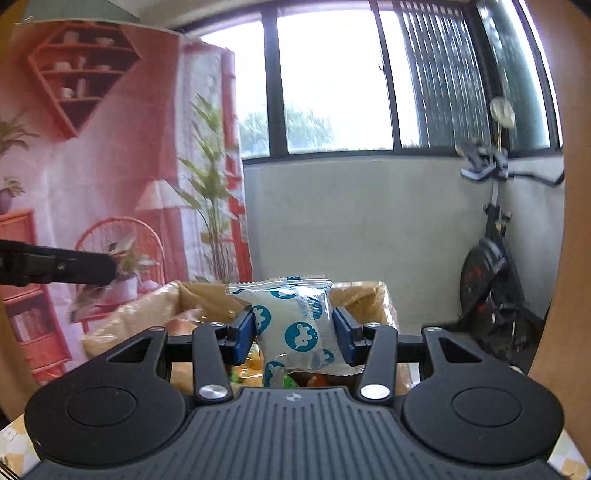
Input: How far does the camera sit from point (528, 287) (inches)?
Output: 40.4 in.
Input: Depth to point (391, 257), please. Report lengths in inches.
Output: Estimated at 62.4 in.
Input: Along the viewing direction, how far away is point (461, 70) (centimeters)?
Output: Somewhere near 140.4 cm.
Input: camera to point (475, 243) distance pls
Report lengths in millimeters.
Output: Looks like 1446 mm.
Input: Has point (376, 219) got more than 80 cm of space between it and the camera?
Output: yes
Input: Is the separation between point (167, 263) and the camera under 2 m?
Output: yes
